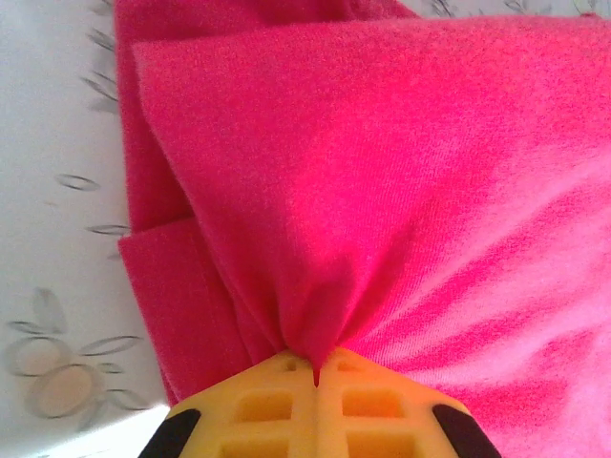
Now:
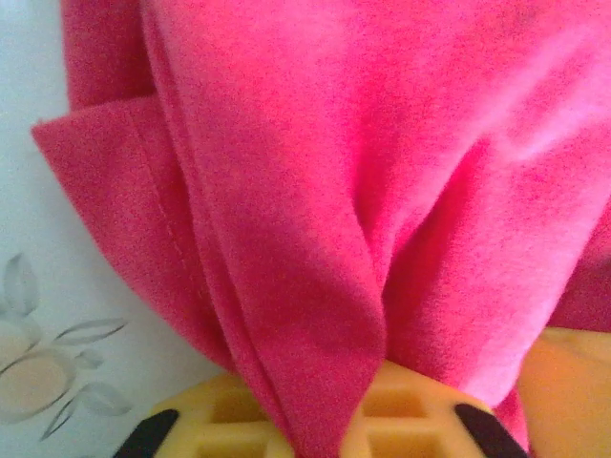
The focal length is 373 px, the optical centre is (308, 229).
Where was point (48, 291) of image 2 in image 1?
[71, 317]
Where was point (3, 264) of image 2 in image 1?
[35, 298]
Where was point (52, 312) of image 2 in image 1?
[76, 333]
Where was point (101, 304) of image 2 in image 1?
[115, 324]
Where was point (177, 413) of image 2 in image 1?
on the gripper
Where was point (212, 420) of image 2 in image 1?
on the gripper
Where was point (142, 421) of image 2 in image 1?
on the gripper
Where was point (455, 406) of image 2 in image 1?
on the gripper
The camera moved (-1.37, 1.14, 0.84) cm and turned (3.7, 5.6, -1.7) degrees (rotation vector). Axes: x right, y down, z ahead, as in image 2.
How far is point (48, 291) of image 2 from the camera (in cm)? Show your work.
In image 1: (71, 317)
Lens distortion: small
With the camera's turn undone = (71, 317) rotated by (-3.7, -5.6, 1.7) degrees = (8, 342)
Parallax in y = 342 - 291 = 51 px
Pixels from centre = 342 - 229 = 113 px
Depth = (focal length * move down - pixels from centre * move ahead) / parallax = (373 * 1.14 - 113 * 0.84) / 51 = (425.22 - 94.92) / 51 = 330.3 / 51 = 6.5 cm
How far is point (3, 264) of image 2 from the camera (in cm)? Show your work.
In image 1: (35, 298)
Lens distortion: small
With the camera's turn undone = (35, 298) rotated by (-3.7, -5.6, 1.7) degrees = (-33, 321)
Parallax in y = 321 - 264 = 57 px
Pixels from centre = 321 - 229 = 92 px
Depth = (focal length * move down - pixels from centre * move ahead) / parallax = (373 * 1.14 - 92 * 0.84) / 57 = (425.22 - 77.28) / 57 = 347.94 / 57 = 6.1 cm
